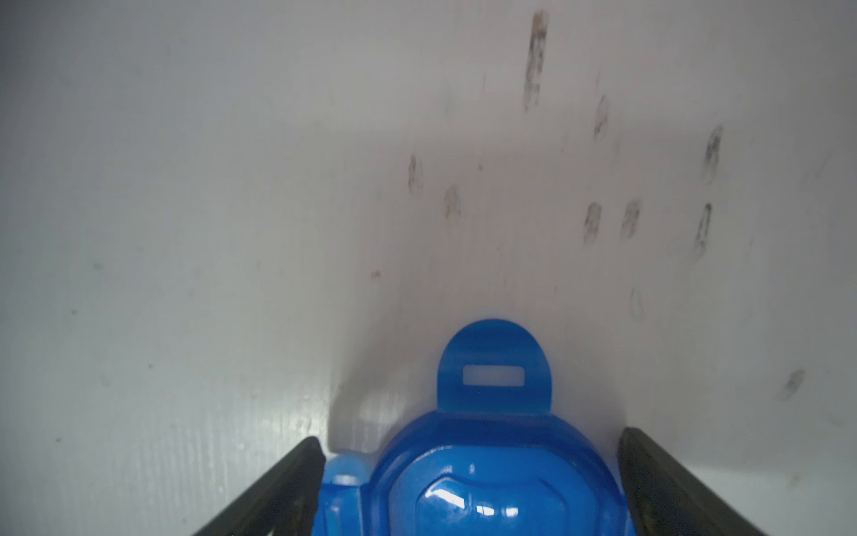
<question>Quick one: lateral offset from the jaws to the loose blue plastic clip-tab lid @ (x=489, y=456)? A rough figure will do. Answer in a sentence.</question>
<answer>The left/right gap between the gripper fingers and the loose blue plastic clip-tab lid @ (x=489, y=456) measures 10 millimetres right.</answer>
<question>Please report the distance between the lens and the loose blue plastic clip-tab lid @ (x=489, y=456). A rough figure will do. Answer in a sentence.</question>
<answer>From the viewpoint of this photo, the loose blue plastic clip-tab lid @ (x=489, y=456) is 83 millimetres away.</answer>
